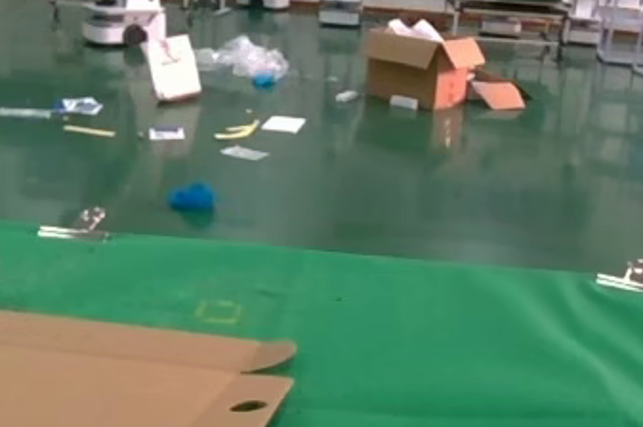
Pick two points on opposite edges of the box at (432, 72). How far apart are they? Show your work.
Actual span ~ 58.6 cm
Opposite edges: (369, 65), (467, 76)
Apparent span = sqrt((467 - 369)**2 + (76 - 65)**2) = 99 px
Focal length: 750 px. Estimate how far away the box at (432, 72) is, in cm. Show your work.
Depth = focal length * actual span / apparent span = 750 * 58.6 / 99 = 443.9 cm
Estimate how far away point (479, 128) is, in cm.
412.2
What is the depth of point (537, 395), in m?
0.589
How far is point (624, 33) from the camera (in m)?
6.427
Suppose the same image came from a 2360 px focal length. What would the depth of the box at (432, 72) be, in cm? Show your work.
Depth = focal length * actual span / apparent span = 2360 * 58.6 / 99 = 1396.9 cm
